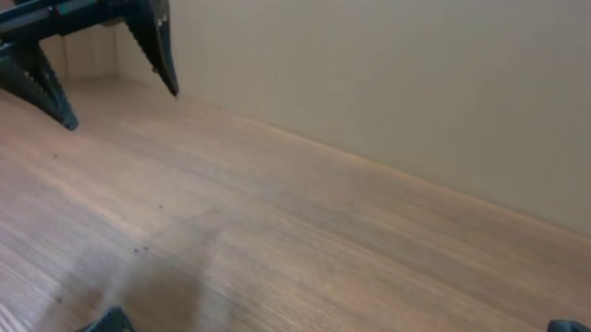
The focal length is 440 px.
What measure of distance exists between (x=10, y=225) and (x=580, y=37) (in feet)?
2.148

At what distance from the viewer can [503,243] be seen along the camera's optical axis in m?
0.501

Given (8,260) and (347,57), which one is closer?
(8,260)

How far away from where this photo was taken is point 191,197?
546 mm

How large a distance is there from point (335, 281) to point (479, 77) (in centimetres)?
34.9

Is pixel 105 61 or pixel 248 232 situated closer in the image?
pixel 248 232

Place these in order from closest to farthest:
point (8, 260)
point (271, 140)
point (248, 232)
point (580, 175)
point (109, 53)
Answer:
point (8, 260)
point (248, 232)
point (580, 175)
point (271, 140)
point (109, 53)

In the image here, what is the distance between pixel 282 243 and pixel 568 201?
38.0 cm

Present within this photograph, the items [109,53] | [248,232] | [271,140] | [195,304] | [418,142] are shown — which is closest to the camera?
[195,304]

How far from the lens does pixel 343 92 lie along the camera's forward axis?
712 mm

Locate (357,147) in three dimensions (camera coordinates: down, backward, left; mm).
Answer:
(-31, -722, -103)

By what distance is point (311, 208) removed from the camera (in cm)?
54.4

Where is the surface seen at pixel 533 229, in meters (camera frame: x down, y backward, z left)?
(0.082, -0.534, -0.306)

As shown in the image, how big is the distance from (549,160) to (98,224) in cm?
54.4

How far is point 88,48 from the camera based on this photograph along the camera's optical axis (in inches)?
39.21

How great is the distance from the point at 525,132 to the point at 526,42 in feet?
0.374

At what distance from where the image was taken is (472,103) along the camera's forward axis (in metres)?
0.587

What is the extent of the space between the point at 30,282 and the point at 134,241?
3.66 inches

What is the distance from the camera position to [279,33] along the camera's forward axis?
2.487ft

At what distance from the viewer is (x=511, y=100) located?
55.5 cm

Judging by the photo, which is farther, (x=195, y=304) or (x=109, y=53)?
(x=109, y=53)

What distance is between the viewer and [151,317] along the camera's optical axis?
35.8 centimetres

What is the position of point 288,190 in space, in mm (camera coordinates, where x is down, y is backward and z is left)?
(32, -582, 8)
